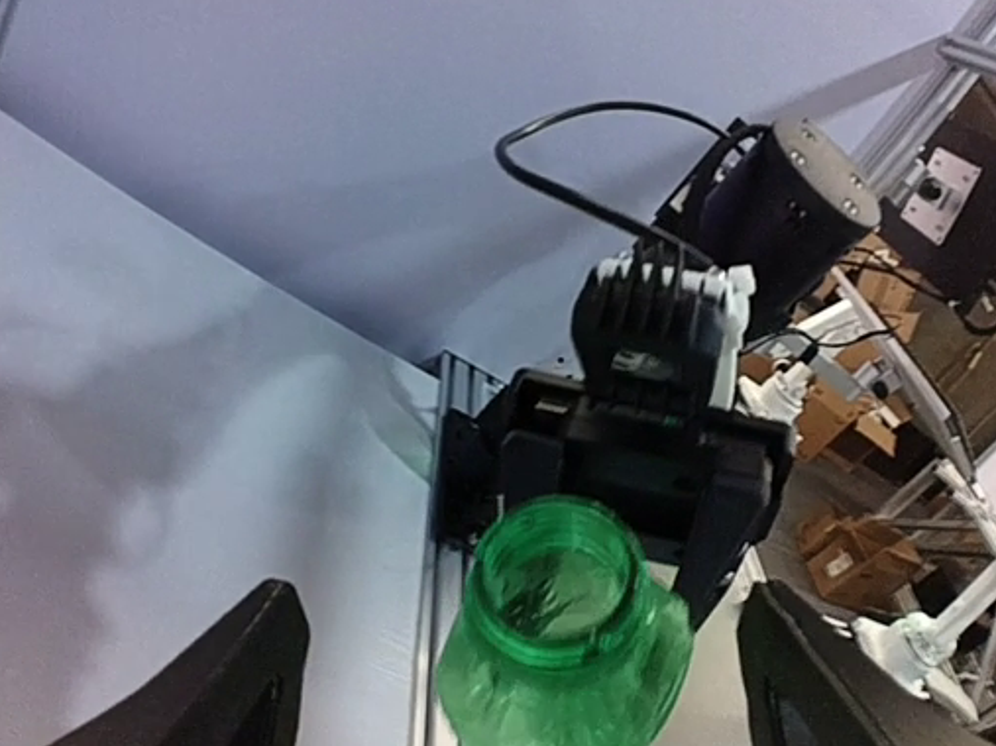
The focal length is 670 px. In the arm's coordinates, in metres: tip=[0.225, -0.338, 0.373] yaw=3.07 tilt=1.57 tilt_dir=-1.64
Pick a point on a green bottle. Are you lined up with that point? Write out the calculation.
Green bottle: pixel (566, 658)
Spot straight below the gripper: (522, 623)
Offset right in the picture ≈ 0.004 m
Offset up in the picture ≈ -0.007 m
Picture right, in the arm's axes = (cos(yaw), sin(yaw)) = (cos(3.07), sin(3.07)) = (-0.997, 0.072)
Picture up, in the arm's axes = (-sin(yaw), cos(yaw)) = (-0.072, -0.997)
Move = offset right × picture right + offset up × picture up = 0.004 × (-0.997, 0.072) + (-0.007) × (-0.072, -0.997) = (-0.003, 0.007) m
Goal = tip + move = (0.225, -0.338) + (-0.003, 0.007) = (0.222, -0.331) m
Distance to move = √((-0.003)² + 0.007²) = 0.008 m
Lined up (within 0.02 m)? 0.008 < 0.02, so yes
